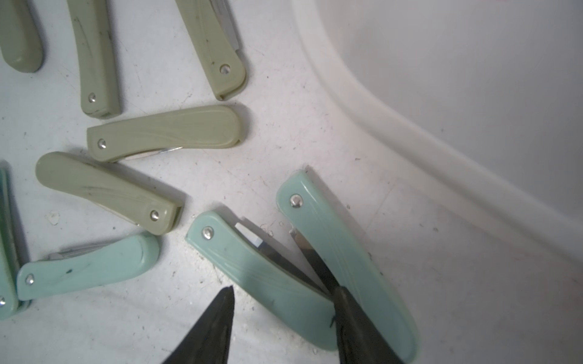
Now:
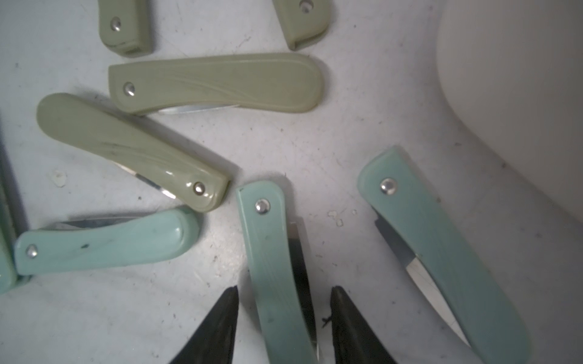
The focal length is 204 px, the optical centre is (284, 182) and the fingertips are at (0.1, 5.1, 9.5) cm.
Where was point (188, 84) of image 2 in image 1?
[144, 135]
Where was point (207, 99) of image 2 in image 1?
[157, 145]
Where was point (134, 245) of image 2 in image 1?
[107, 267]
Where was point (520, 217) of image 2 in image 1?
[415, 216]
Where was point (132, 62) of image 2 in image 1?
[105, 123]
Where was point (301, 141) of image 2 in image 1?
[235, 169]
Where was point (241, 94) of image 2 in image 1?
[182, 139]
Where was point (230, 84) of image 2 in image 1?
[174, 132]
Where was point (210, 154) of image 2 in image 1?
[166, 187]
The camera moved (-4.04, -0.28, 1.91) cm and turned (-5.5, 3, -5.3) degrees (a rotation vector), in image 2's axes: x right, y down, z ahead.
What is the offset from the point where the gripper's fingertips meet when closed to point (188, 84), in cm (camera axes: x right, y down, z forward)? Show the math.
Match in image 1: (144, 135)
Lens distortion: small
With the camera's turn undone = (144, 135) rotated by (5.5, -3, 5.3) degrees = (129, 97)
Disparity in x = 129 − 188 = -59 px
Pixels from centre = 129 − 284 = -155 px
Depth = (focal length × move right − pixels from centre × move ahead) ÷ disparity = (204 × (-4.04) − (-155) × 1.91) ÷ (-59) = (-824.16 − (-296.05)) ÷ (-59) = -528.11 ÷ (-59) = 9.0 cm
Right of the camera ≈ -4.2 cm
Down from the camera ≈ -4.0 cm
From the fingertips = (right, down, depth) − fingertips = (-4.2, -4.0, 9.0) − (0.1, 5.1, 9.5) = (-4.3, -9.1, -0.5) cm
Between the fingers? no
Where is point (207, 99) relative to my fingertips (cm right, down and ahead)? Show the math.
Match in image 1: (157, 145)
Lens distortion: small
With the camera's turn undone = (157, 145) rotated by (5.5, -3, 5.3) degrees = (143, 110)
Disparity in x = 143 − 207 = -64 px
Pixels from centre = 143 − 284 = -141 px
Depth = (focal length × move right − pixels from centre × move ahead) ÷ disparity = (204 × (-4.04) − (-141) × 1.91) ÷ (-64) = (-824.16 − (-269.31)) ÷ (-64) = -554.85 ÷ (-64) = 8.7 cm
Right of the camera ≈ -3.3 cm
Down from the camera ≈ -3.3 cm
From the fingertips = (right, down, depth) − fingertips = (-3.3, -3.3, 8.7) − (0.1, 5.1, 9.5) = (-3.4, -8.4, -0.8) cm
Between the fingers? no
